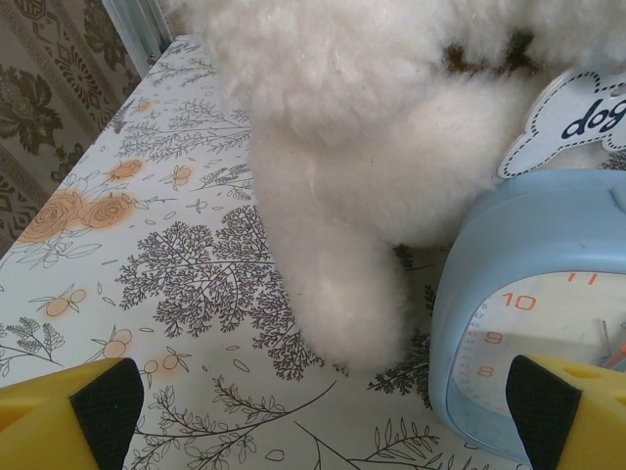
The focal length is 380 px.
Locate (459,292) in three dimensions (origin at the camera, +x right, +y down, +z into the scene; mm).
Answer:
(36, 14, 97)

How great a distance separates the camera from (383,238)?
123 millimetres

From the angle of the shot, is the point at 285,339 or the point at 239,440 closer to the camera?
the point at 239,440

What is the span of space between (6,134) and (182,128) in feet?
0.463

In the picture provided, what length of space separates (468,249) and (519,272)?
15mm

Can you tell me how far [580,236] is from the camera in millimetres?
78

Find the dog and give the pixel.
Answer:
[342,147]

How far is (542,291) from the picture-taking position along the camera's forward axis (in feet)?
0.285

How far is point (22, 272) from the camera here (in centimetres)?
21.7

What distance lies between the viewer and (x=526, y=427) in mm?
86

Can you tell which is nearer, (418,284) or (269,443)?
(269,443)

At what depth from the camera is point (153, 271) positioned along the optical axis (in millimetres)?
204

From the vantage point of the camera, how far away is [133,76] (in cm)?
43.0

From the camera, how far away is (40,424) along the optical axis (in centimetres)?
6.3

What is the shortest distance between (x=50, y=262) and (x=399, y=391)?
0.670 ft

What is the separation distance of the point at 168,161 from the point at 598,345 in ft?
0.838

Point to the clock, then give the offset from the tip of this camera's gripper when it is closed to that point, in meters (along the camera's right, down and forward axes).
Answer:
(528,313), offset (0.050, -0.015, -0.002)

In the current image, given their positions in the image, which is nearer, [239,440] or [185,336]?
[239,440]

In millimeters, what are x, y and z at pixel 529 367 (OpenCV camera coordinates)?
(48, 29, 84)
